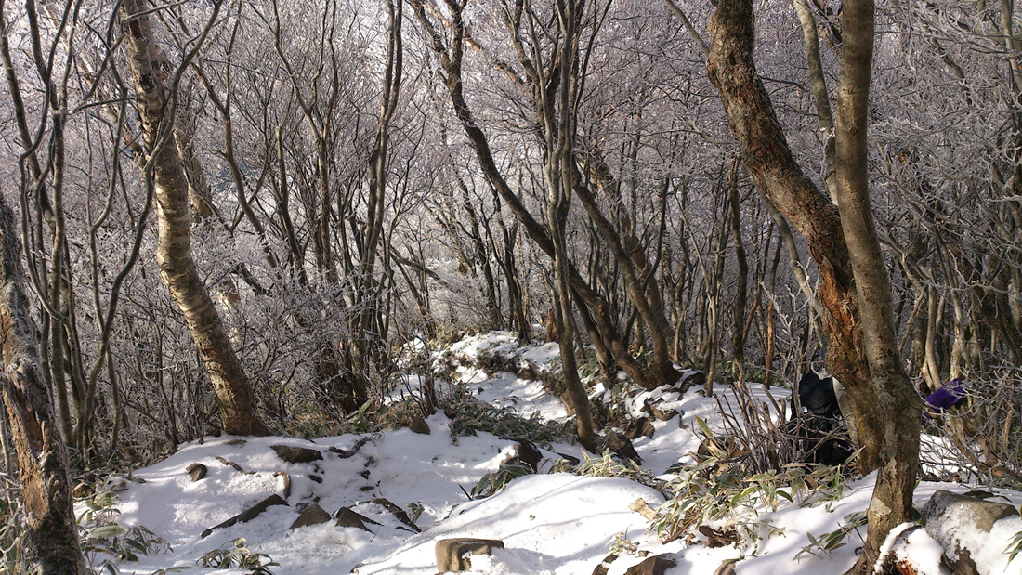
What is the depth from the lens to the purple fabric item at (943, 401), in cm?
357.0
